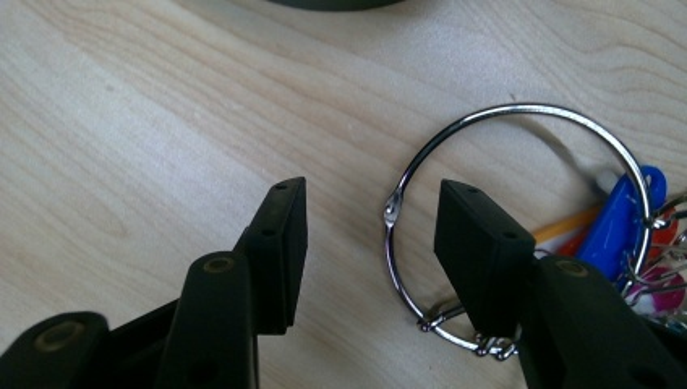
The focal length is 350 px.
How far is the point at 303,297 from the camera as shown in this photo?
5.22 inches

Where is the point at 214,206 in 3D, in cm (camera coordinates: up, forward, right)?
(-0.4, 12.8, -4.6)

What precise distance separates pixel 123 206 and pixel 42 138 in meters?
0.037

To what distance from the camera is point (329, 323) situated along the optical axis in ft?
0.440

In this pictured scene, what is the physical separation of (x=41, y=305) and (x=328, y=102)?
0.135 meters

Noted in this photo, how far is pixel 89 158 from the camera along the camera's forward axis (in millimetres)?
126

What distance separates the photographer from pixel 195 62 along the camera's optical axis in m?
0.121

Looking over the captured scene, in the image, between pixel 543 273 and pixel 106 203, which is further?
pixel 106 203

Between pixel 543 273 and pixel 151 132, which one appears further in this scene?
pixel 151 132

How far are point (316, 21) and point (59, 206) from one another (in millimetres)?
115

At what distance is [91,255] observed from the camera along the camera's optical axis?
0.432ft

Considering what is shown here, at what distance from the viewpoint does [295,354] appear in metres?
0.136

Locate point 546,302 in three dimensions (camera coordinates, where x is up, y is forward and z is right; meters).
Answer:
(-0.019, 0.063, 0.037)

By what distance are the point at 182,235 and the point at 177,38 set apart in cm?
7.0

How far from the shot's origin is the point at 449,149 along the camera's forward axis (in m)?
0.124

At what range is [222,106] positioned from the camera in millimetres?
123

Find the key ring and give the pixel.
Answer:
(519,222)

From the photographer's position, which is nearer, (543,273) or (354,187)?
(543,273)
